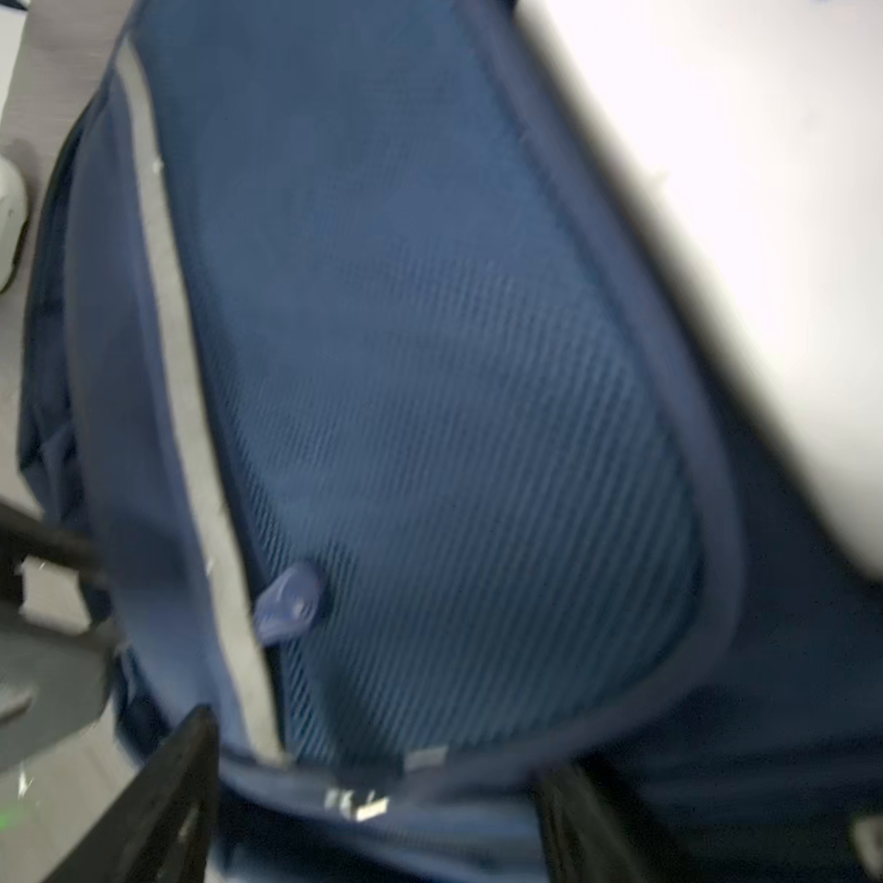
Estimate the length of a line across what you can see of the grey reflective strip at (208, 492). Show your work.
Physical size ≈ 21.0 cm
Edges: (118, 52), (263, 762)
Apparent size = √((263 - 118)² + (762 - 52)²) = 725 px
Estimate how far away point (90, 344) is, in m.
0.166
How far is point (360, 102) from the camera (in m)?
0.098
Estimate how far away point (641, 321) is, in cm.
6.3
